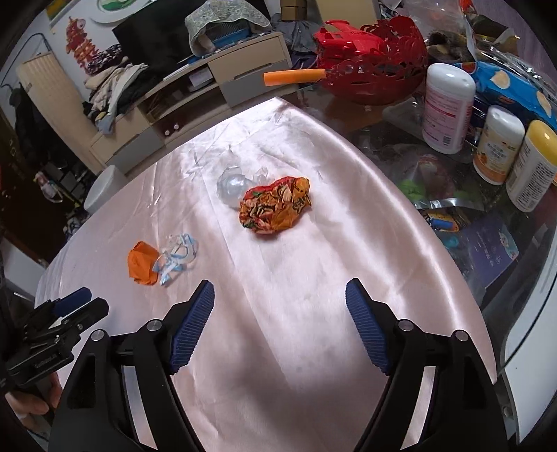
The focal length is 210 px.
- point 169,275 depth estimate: 21.1cm.
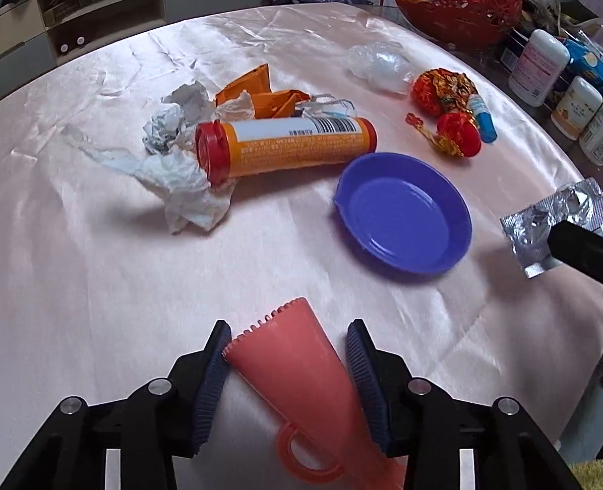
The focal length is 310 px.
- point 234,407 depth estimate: 11.1cm.
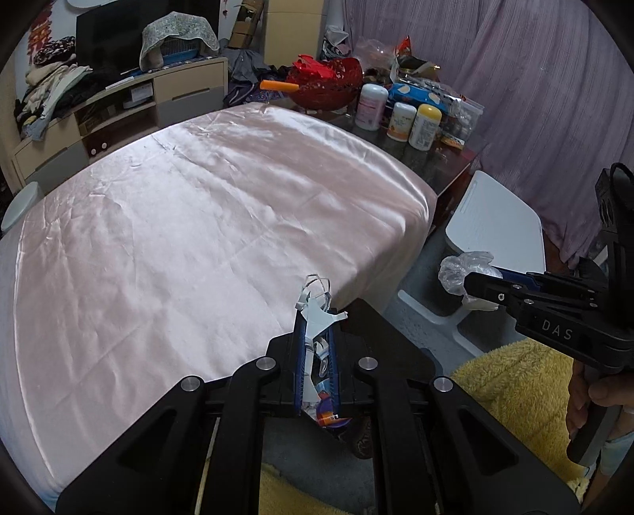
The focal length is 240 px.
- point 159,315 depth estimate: 17.6cm.
